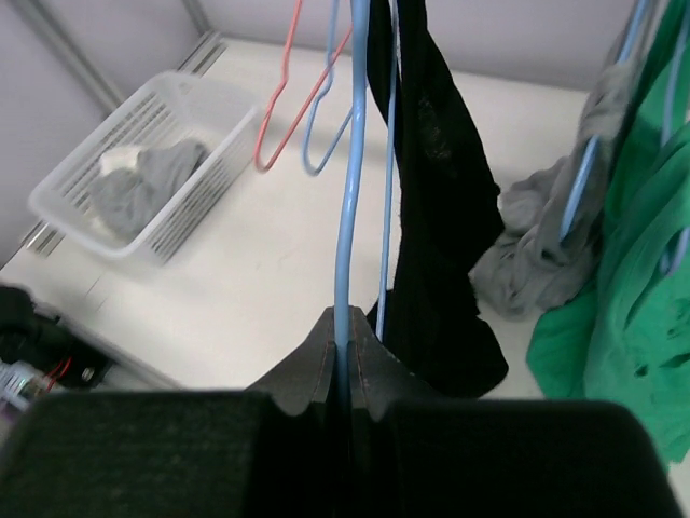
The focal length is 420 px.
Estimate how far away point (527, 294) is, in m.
0.502
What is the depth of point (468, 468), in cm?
3.0
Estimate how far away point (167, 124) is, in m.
0.821
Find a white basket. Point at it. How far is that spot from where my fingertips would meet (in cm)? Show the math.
Where the fingertips would meet: at (342, 314), depth ≈ 14.9 cm
White basket: at (178, 107), depth ≈ 81.8 cm
Forward = object depth − fingertip depth = 81.8 − 14.9 = 66.9 cm
Right of the fingertips ≈ -32.7 cm
Down from the fingertips ≈ -32.5 cm
Distance = √(forward² + right² + down²) = √(66.9² + (-32.7)² + (-32.5)²) = 81.2 cm
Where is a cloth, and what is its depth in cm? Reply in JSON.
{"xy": [615, 344], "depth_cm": 29.3}
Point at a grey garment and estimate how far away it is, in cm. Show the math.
Position in the image: (127, 199)
Edge pixels: (103, 220), (183, 140)
Size in the image = √((183 − 103)² + (220 − 140)²) = 113 px
True size ≈ 19.0 cm
Distance = focal length × true size ÷ size in the image = 420 × 19.0 ÷ 113 = 70.6 cm
